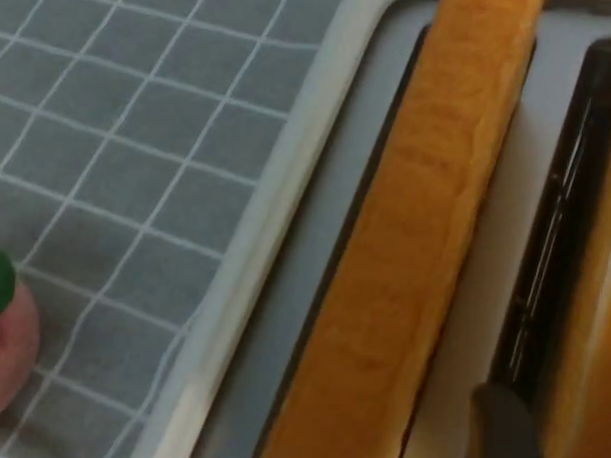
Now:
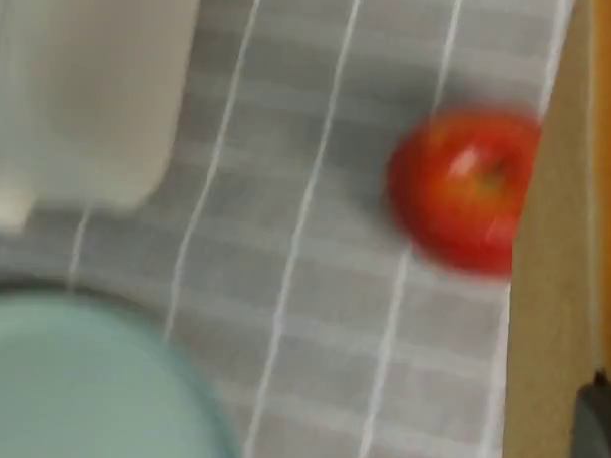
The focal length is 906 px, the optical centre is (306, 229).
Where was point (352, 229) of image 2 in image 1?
out of view
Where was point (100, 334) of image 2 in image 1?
out of view
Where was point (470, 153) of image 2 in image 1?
out of view
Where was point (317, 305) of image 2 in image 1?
out of view
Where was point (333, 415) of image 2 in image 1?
out of view
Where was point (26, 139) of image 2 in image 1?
out of view
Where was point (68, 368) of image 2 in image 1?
out of view
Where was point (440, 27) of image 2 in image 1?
out of view
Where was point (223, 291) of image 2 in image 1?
out of view
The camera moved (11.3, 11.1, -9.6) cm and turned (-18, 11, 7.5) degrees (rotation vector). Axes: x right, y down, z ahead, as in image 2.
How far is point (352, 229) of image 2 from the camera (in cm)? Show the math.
Match in image 1: out of view, so can't triangulate
Depth by eye: about 40.0 cm
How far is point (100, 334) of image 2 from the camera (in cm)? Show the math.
Match in image 1: out of view, so can't triangulate
Depth by eye: about 39.9 cm
